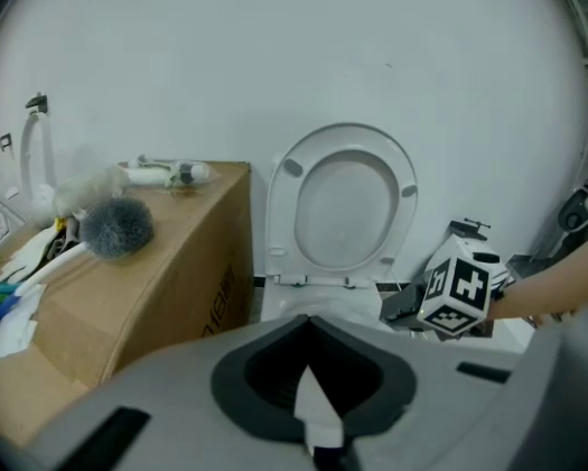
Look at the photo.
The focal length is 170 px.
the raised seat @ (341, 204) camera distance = 36.5 cm
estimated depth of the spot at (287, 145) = 49.2 cm
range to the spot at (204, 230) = 27.7 cm
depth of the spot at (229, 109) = 42.8 cm
